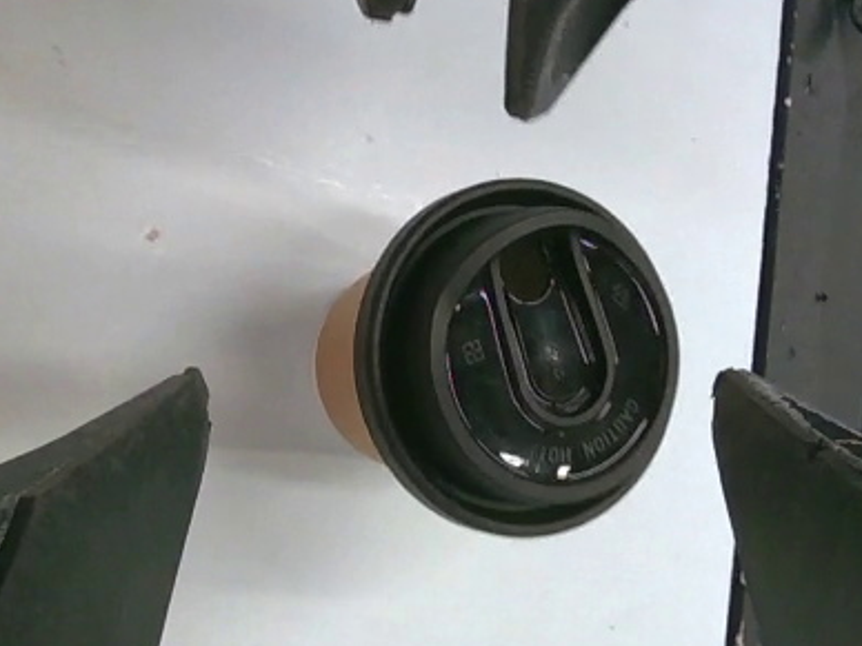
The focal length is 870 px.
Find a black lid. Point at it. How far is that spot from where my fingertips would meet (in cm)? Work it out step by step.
Where the fingertips would meet: at (457, 396), depth ~ 14.9 cm
Black lid: at (516, 340), depth ~ 20.2 cm
Forward = object depth - fingertip depth = 20.2 - 14.9 = 5.3 cm
Right of the fingertips ~ 1.3 cm
Down from the fingertips ~ -0.7 cm
Straight-line distance = sqrt(forward**2 + right**2 + down**2) = sqrt(5.3**2 + 1.3**2 + (-0.7)**2) = 5.5 cm
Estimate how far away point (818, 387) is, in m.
0.380
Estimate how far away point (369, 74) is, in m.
0.302
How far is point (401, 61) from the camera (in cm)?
30.8
